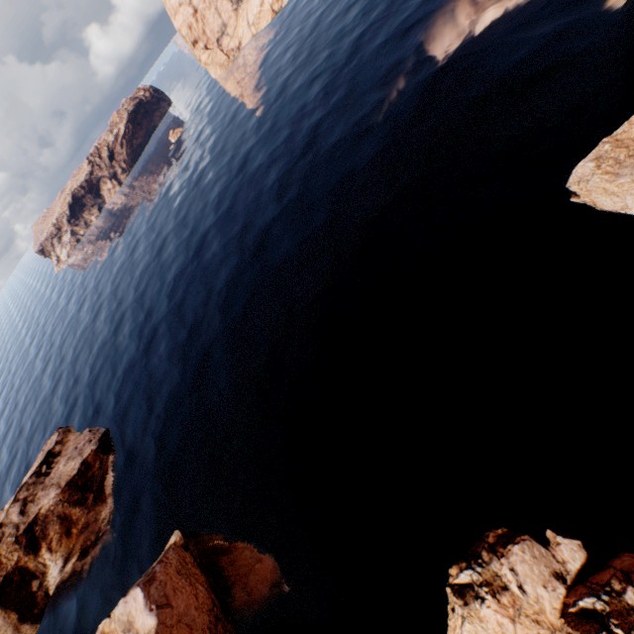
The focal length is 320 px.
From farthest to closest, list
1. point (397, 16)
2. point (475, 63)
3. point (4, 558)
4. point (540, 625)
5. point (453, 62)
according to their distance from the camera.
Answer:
point (397, 16)
point (4, 558)
point (453, 62)
point (475, 63)
point (540, 625)

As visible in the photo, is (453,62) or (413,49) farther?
(413,49)

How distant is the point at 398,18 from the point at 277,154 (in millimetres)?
28216

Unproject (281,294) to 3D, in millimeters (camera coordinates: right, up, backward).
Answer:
(-4420, 2802, -39844)

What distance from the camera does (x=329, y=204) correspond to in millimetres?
41625

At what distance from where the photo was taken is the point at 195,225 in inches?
2672

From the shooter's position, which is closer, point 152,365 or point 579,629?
point 579,629

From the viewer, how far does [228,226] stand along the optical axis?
189 ft

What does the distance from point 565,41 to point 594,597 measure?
140ft

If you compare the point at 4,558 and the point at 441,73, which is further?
the point at 4,558

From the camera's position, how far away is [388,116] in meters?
41.6

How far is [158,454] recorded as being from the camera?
41625mm

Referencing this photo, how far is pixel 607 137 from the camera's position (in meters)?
22.2

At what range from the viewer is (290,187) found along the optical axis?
4966 centimetres

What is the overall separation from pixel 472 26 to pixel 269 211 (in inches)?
1361

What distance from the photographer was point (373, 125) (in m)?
42.8

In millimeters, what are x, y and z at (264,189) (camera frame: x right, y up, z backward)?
(-9201, 22098, -55031)

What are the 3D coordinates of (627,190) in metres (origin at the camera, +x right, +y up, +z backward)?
(19.98, 8.12, -20.39)

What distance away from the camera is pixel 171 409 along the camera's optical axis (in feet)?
145

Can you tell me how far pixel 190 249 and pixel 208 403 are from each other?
36.5m

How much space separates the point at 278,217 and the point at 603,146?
36.7 m

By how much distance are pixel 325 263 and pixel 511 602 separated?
30952mm

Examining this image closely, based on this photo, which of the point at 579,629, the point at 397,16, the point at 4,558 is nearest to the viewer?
the point at 579,629
